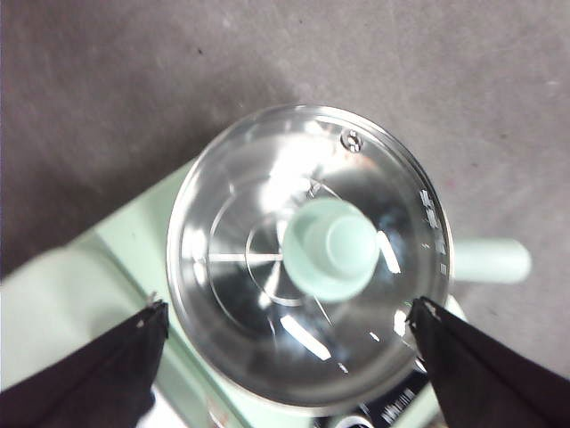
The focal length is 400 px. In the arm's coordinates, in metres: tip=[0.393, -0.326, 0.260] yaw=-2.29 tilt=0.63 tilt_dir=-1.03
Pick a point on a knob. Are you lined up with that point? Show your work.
Knob: pixel (330, 248)
Going straight down, the gripper lands at: (251, 312)
Error right in the picture ≈ 0.024 m
Error up in the picture ≈ 0.027 m
Picture right, in the arm's axes = (cos(yaw), sin(yaw)) = (cos(-2.29), sin(-2.29)) = (-0.659, -0.752)
Picture up, in the arm's axes = (-sin(yaw), cos(yaw)) = (0.752, -0.659)
Move = error right × picture right + error up × picture up = 0.024 × (-0.659, -0.752) + 0.027 × (0.752, -0.659) = (0.004, -0.036) m
Target = tip + move = (0.393, -0.326) + (0.004, -0.036) = (0.397, -0.362) m
Distance to move = √(0.004² + (-0.036)²) = 0.036 m
Lined up (within 0.02 m)? 0.036 ≥ 0.02, so no
